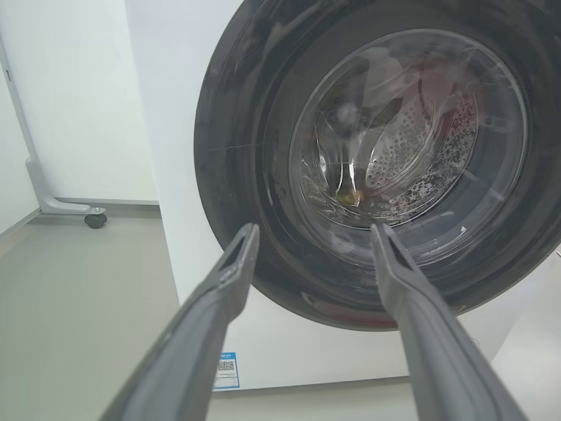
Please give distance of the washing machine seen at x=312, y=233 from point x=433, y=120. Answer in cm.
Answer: 21.4 cm.
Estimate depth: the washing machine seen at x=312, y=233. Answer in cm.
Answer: 38.8 cm.
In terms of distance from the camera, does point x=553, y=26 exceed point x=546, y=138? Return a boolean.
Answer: False
